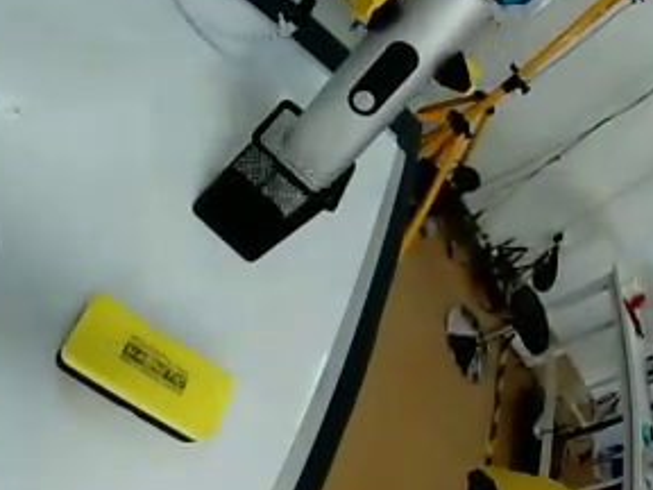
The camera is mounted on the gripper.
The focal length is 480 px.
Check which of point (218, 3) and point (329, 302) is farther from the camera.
point (218, 3)
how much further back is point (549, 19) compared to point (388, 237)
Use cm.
142.3
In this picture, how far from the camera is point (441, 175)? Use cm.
189.0
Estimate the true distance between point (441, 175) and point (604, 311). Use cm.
177.9
